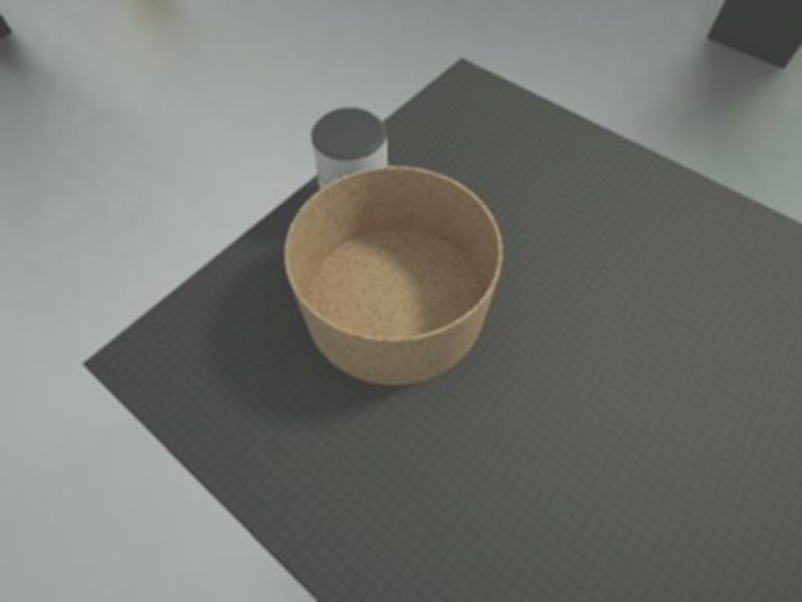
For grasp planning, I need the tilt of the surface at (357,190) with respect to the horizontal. approximately 88 degrees
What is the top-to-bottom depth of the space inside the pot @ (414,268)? approximately 9cm
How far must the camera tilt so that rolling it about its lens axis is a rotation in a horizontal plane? approximately 32 degrees
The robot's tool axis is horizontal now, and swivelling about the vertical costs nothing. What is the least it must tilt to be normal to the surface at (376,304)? approximately 90 degrees
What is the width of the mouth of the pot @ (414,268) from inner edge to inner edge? approximately 18cm
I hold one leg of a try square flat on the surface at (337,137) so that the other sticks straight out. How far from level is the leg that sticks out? approximately 90 degrees
